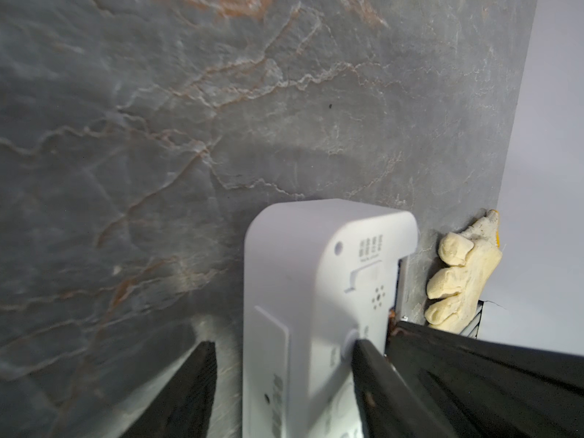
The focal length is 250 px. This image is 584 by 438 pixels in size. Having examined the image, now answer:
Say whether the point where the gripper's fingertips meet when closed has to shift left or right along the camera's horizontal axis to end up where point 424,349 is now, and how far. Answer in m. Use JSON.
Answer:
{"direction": "right", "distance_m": 0.056}

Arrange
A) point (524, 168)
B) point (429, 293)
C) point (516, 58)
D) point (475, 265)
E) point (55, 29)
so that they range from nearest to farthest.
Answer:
point (55, 29), point (429, 293), point (475, 265), point (516, 58), point (524, 168)

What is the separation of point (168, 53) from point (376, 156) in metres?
0.139

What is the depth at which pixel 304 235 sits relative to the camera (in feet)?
0.258

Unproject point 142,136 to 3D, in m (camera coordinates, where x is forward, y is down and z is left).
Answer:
(0.076, -0.025, 0.048)

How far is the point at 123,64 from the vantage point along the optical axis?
0.070 metres

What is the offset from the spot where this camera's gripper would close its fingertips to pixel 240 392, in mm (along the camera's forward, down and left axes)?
(26, 31, 20)

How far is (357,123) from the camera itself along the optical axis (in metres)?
0.153

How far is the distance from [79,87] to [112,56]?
13 millimetres

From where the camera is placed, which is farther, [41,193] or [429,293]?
[429,293]

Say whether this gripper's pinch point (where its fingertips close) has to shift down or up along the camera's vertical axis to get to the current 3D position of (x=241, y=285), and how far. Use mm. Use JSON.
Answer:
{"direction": "up", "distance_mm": 21}

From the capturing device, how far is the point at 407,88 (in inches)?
7.42

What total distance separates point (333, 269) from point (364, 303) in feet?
0.086

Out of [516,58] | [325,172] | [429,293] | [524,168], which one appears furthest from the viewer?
[524,168]

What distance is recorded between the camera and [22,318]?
0.063 m

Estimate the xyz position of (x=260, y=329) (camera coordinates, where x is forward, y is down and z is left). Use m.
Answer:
(0.092, 0.039, 0.012)

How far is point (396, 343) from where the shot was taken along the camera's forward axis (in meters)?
0.108

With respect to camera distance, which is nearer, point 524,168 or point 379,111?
point 379,111

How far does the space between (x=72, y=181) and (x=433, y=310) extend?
1.097ft

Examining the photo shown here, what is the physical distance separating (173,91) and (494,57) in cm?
43.0

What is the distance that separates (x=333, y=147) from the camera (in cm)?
14.1

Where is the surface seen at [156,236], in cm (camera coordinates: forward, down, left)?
(8.4, 0.6, 4.8)

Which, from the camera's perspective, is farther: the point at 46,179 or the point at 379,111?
the point at 379,111

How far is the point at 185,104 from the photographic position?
0.083m

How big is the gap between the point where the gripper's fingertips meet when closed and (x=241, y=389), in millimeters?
45

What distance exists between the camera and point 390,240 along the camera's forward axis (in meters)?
0.100

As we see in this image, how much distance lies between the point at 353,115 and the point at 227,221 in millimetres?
99
